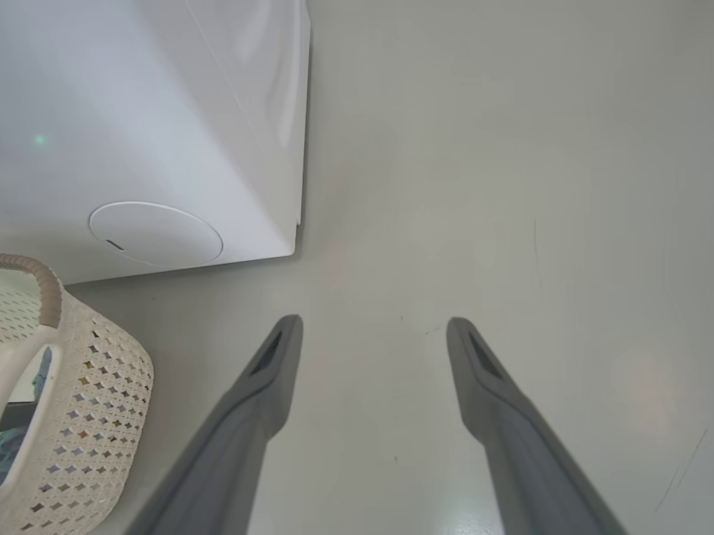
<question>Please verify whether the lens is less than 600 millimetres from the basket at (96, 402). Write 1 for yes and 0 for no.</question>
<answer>1</answer>
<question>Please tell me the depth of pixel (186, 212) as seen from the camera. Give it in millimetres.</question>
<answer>296 millimetres</answer>
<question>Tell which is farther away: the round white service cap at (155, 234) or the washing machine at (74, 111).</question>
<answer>the round white service cap</answer>
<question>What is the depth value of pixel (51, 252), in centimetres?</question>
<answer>34.1 centimetres</answer>
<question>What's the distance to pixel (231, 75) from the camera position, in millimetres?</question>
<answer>250 millimetres</answer>
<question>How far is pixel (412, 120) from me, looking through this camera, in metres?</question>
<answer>0.434 metres</answer>
